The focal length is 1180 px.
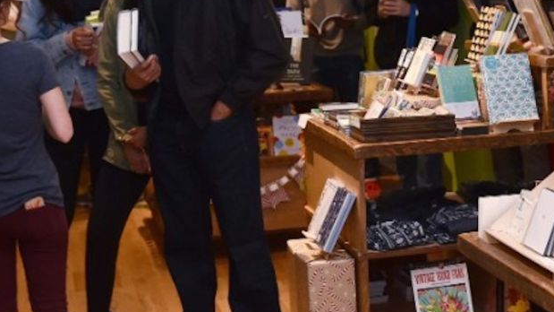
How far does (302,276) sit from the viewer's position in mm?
4055

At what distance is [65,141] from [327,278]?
1063 millimetres

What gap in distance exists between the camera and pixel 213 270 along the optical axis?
4058 mm

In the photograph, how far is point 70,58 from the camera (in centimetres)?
430

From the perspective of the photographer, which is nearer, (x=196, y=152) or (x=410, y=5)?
(x=196, y=152)

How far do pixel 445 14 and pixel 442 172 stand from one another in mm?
834

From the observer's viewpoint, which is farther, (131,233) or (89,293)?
(131,233)

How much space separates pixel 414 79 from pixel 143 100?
37.2 inches

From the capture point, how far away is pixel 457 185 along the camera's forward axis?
6437 mm

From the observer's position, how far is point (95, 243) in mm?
4235

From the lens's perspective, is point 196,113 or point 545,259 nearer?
point 545,259

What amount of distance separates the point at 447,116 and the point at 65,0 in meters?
1.45

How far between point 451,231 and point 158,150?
104 centimetres

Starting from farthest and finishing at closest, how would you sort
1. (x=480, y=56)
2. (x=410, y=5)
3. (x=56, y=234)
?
(x=410, y=5)
(x=480, y=56)
(x=56, y=234)

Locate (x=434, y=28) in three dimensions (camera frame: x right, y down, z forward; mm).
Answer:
(816, -661, 6066)

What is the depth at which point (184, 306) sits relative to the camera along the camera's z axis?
4092 millimetres

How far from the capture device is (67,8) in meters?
4.28

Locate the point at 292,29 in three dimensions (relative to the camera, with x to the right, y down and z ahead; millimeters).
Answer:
(76, -629, 5843)

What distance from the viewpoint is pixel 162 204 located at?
156 inches

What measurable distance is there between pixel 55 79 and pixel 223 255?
9.04ft

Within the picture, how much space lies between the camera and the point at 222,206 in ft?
12.5

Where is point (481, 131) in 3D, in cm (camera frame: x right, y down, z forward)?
(68, -8, 387)

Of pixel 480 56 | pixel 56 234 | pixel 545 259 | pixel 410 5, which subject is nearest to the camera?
pixel 545 259
